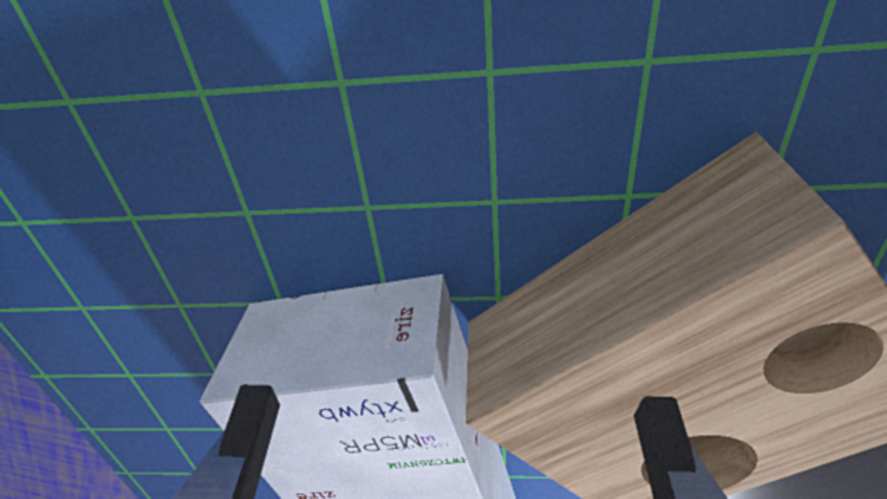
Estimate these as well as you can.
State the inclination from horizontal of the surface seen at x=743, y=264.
89°
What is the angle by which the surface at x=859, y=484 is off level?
0°
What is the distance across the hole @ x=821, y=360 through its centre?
3 centimeters
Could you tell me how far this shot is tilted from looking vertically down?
38°
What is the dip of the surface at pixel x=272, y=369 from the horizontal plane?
90°
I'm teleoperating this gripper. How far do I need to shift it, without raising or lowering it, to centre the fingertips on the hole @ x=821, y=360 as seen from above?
11 centimeters
